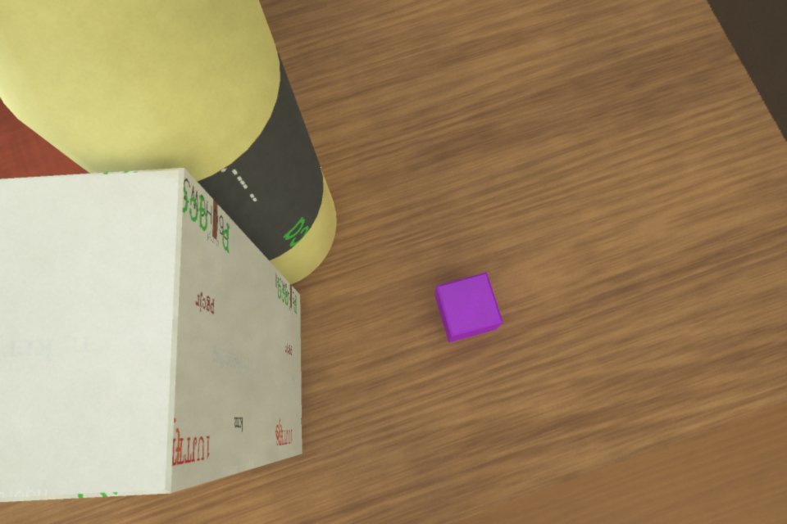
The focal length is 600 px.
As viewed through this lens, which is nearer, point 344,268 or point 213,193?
point 213,193

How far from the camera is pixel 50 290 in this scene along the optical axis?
0.120m

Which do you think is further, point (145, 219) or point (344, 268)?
point (344, 268)

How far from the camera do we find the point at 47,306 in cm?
11.9

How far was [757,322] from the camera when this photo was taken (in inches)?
9.75

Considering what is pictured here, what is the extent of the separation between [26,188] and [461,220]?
17.5 cm

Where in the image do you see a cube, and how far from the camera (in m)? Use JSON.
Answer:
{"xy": [467, 307], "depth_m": 0.232}

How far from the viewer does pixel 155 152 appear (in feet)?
0.421

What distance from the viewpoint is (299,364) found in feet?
0.802

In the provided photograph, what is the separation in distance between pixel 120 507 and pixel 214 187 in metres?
0.158

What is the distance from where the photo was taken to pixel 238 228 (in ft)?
0.542

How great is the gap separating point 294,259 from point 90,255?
112mm

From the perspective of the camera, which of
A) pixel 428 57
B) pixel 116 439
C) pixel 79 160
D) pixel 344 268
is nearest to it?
pixel 116 439

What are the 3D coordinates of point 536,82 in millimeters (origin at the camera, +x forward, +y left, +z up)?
(280, -67, 84)

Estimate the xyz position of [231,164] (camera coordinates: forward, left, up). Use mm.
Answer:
(147, 40, 24)

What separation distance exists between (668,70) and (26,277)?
27.3cm

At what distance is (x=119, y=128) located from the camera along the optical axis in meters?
0.119

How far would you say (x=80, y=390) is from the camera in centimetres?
11.4
